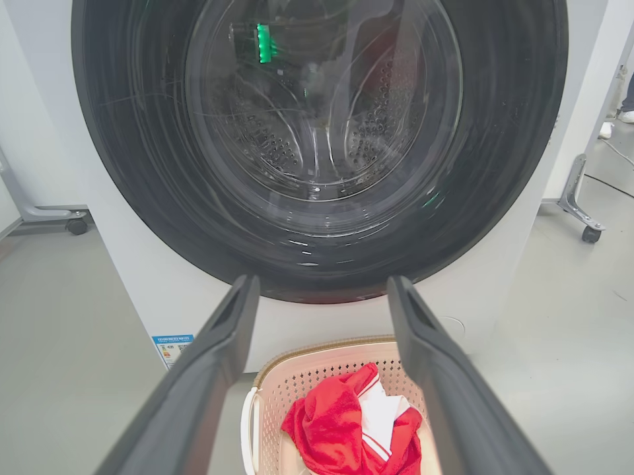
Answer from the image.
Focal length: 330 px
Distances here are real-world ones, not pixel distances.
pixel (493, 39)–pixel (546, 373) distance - 21 inches
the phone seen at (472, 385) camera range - not in this picture
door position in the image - (316, 131)
